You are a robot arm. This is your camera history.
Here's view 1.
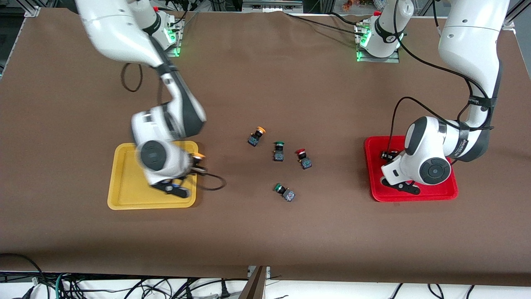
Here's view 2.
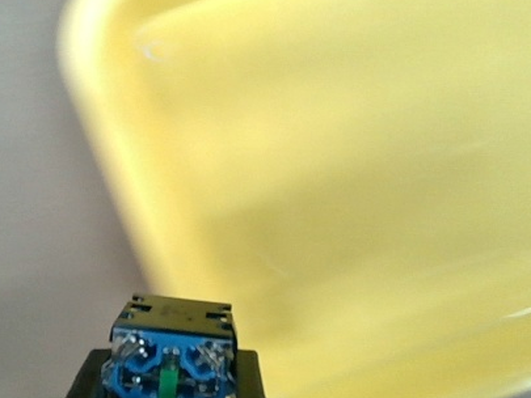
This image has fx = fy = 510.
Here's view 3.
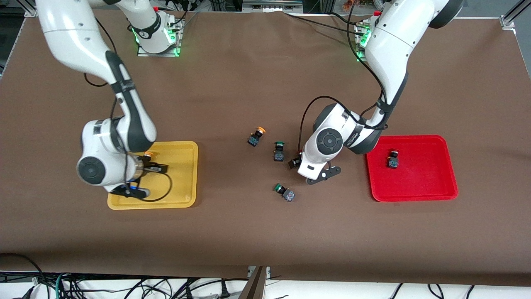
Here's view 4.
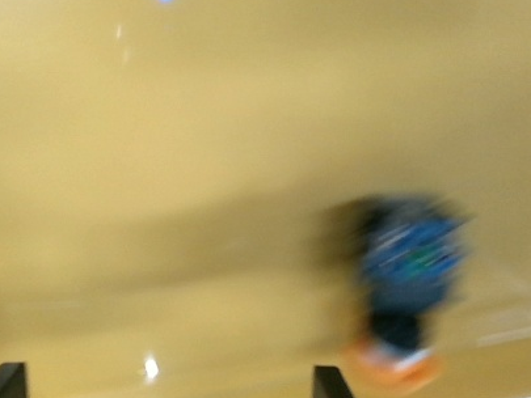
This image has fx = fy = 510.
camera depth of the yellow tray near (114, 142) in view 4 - 19.6 cm
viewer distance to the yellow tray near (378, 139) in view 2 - 26.2 cm
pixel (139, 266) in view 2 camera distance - 25.7 cm
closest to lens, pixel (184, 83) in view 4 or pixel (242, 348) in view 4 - pixel (184, 83) in view 4
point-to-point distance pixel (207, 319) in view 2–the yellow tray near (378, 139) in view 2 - 15.0 cm
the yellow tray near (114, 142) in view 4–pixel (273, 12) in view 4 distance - 7.8 cm
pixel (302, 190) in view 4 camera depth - 21.7 cm
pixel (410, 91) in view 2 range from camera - 25.7 cm
